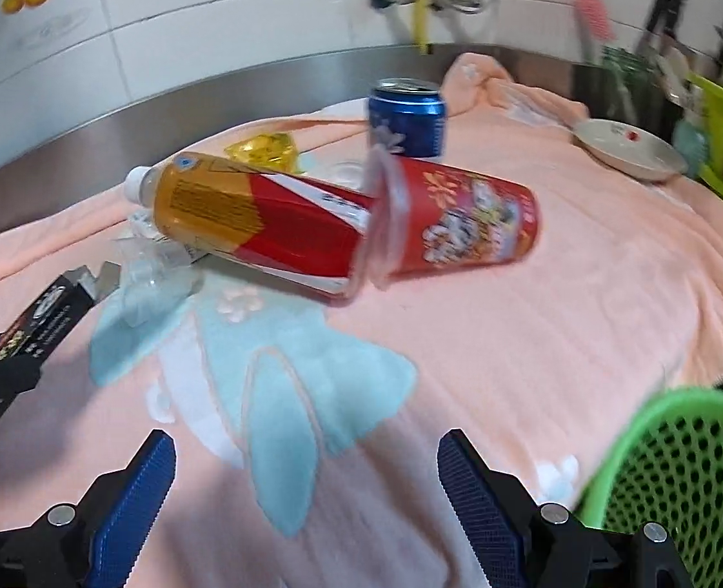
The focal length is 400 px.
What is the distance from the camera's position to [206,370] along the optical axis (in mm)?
221

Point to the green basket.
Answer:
(704,505)

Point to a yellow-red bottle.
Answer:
[253,221]

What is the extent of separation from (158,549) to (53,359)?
181 mm

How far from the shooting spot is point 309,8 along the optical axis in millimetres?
451

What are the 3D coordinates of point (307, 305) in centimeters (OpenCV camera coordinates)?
(-3.5, 0.8, 25.9)

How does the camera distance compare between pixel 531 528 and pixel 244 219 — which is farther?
pixel 244 219

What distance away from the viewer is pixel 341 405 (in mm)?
200

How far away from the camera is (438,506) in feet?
0.509

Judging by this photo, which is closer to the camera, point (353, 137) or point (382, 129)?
point (382, 129)

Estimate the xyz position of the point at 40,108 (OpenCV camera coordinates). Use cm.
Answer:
(-37.7, -24.5, 33.0)

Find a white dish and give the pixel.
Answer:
(627,150)

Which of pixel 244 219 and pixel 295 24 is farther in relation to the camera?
pixel 295 24

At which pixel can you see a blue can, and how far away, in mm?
(407, 117), 268 mm

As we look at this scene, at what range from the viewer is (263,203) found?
0.221 metres

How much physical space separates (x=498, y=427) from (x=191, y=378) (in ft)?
0.572

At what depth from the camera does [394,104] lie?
26.6 centimetres

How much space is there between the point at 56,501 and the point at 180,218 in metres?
0.190

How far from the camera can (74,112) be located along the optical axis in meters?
0.361

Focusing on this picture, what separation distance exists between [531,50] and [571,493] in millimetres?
715

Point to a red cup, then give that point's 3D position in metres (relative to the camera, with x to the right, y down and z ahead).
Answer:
[459,221], at (0.060, -0.045, 0.236)

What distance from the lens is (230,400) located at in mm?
205
